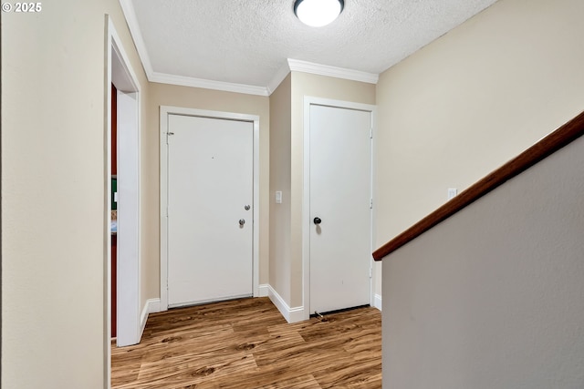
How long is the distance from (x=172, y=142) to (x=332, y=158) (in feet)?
5.43

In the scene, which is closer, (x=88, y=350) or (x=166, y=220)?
(x=88, y=350)

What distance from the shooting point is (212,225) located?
8.96 feet

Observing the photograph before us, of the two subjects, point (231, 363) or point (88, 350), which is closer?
point (88, 350)

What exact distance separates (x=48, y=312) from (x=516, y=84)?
7.95 ft

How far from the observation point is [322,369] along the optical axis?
5.61 ft

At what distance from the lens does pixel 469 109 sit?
1.75 metres

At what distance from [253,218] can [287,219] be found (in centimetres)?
61

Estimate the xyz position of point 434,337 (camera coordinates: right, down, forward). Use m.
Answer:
(0.45, 0.45, 0.78)

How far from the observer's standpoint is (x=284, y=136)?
8.11 feet

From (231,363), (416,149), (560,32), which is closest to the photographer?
(560,32)

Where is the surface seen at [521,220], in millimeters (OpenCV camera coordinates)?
(516, 60, 562)

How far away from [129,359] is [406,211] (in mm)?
2508

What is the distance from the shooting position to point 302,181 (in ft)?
7.71

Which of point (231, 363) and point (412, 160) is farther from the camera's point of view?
point (412, 160)

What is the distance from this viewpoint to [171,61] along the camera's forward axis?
7.43 ft

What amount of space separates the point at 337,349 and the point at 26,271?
1925mm

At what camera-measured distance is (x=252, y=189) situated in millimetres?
2875

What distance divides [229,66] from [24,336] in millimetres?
2334

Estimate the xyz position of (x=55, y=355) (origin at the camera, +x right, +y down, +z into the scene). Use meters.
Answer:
(-0.75, 0.51, 0.79)

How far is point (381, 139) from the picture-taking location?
255 centimetres

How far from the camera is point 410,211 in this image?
7.32 feet

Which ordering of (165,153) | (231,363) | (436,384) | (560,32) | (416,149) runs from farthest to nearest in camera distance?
(165,153) → (416,149) → (231,363) → (560,32) → (436,384)
